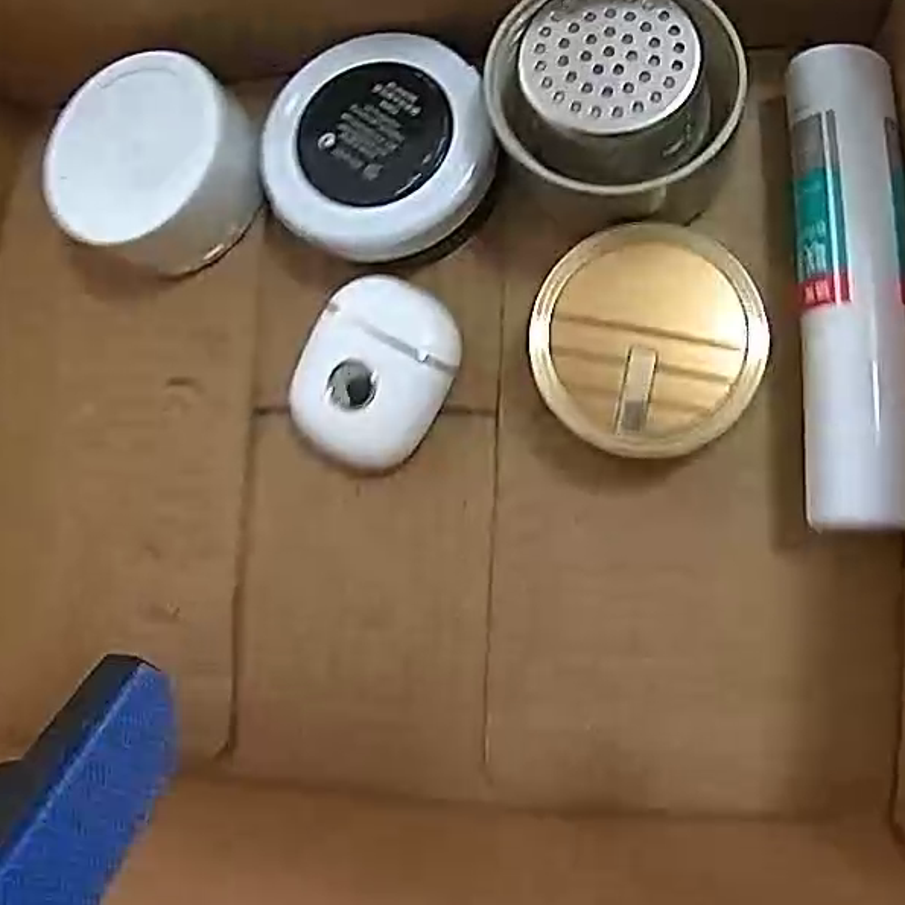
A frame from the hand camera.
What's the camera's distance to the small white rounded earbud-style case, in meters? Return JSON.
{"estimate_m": 0.270}
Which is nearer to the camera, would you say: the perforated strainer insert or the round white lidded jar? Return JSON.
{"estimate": "perforated strainer insert"}
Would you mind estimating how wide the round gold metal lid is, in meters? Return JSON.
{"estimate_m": 0.063}
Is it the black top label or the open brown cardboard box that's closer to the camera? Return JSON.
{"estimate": "open brown cardboard box"}
